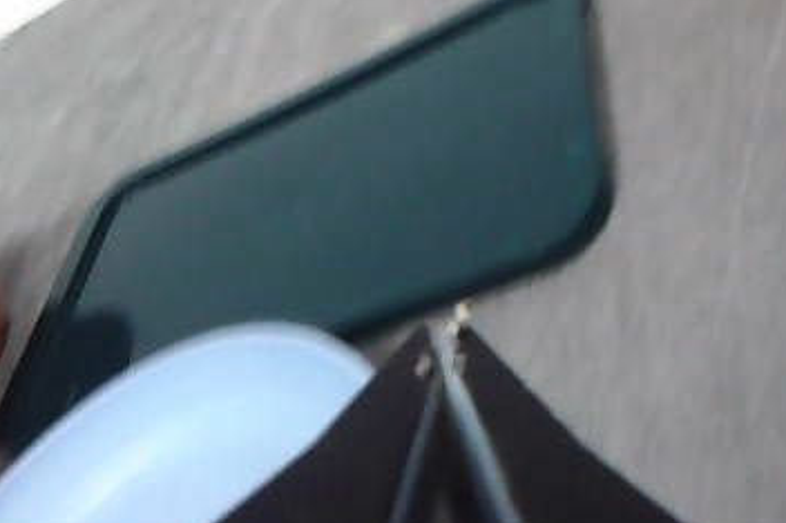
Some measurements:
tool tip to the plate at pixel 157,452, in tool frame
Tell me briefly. 0.090 m to the left, 0.128 m down and 0.157 m forward, relative to the hand.
